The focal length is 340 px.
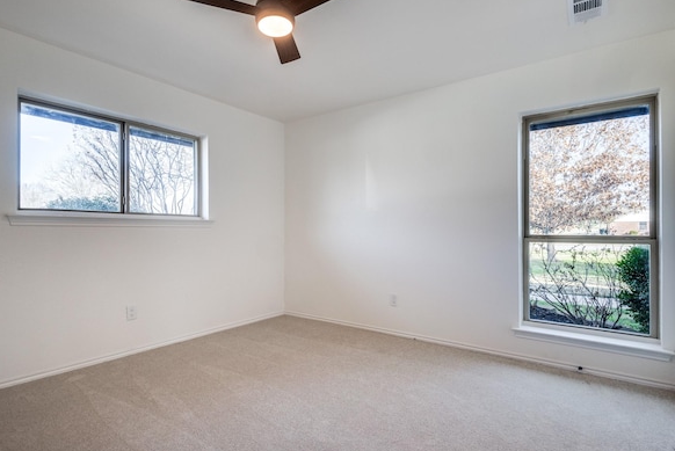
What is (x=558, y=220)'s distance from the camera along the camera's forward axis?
114 inches

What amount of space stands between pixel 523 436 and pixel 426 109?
2.81 meters

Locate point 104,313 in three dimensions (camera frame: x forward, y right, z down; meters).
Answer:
(2.90, -1.96, 0.75)

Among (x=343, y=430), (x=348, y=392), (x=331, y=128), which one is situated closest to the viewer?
(x=343, y=430)

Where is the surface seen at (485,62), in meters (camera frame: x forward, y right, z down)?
(2.88, 1.23, -1.36)

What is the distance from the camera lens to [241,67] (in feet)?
9.87

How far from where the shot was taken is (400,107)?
3608mm

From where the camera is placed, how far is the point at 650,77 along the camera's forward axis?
2470 millimetres

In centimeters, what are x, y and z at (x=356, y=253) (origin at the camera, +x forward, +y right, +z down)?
(394, 22, 32)

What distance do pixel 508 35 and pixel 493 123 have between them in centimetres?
75

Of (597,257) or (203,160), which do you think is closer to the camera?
(597,257)

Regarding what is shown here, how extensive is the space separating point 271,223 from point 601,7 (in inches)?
143

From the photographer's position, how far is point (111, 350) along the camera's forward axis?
2928mm

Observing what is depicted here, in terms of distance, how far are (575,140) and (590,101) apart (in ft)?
1.01

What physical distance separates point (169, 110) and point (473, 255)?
3216 millimetres

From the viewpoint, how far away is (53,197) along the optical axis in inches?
108

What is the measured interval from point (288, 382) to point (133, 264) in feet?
5.84

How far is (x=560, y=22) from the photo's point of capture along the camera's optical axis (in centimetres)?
235

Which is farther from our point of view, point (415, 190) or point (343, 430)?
point (415, 190)

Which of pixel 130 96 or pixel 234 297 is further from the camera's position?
pixel 234 297

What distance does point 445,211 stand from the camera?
10.8 ft

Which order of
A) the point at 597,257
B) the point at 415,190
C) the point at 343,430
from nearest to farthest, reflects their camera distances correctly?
the point at 343,430 → the point at 597,257 → the point at 415,190

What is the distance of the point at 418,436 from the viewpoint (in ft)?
5.90
